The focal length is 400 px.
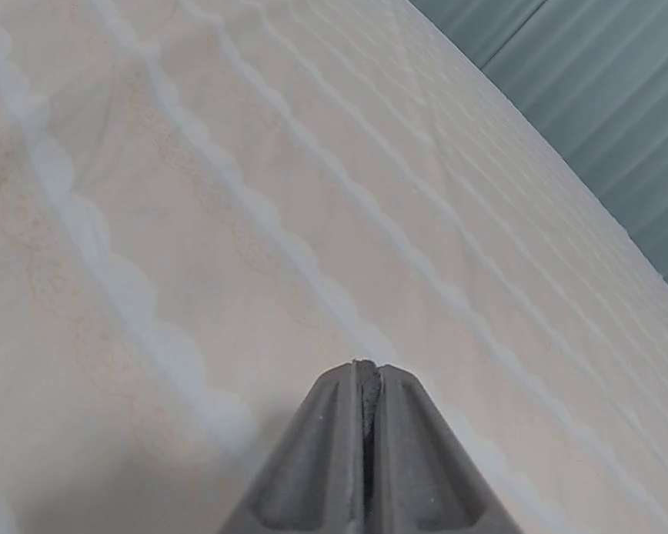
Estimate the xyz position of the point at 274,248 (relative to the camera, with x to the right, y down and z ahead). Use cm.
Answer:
(-2.7, -0.8, 18.3)

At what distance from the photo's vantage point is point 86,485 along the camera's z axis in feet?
0.321

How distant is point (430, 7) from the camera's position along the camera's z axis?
114.6 cm

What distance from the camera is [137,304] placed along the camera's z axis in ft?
0.435

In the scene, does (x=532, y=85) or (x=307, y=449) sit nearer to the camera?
(x=307, y=449)

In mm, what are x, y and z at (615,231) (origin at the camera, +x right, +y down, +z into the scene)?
(628, -51, 772)

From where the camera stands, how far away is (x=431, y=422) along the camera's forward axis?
0.080 meters

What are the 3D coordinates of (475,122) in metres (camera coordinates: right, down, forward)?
(0.211, -0.208, 0.540)

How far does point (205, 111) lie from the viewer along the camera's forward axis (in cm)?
20.0

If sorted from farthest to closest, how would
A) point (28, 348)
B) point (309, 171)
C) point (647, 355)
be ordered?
point (647, 355)
point (309, 171)
point (28, 348)

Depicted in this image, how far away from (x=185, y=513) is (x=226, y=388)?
4.3cm

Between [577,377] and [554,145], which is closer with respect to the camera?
[577,377]

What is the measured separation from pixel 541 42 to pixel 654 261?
2.815 feet

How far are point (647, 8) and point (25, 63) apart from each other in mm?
1436

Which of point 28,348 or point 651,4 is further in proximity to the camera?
point 651,4

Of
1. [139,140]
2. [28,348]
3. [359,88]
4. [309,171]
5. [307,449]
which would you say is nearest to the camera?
[307,449]

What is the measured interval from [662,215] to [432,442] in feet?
4.821

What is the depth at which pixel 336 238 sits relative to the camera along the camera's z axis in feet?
0.693

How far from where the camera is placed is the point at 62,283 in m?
0.119

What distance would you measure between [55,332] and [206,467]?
61mm

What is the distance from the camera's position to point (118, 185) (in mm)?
148

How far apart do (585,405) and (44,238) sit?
0.343 m

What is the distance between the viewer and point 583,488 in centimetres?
21.6
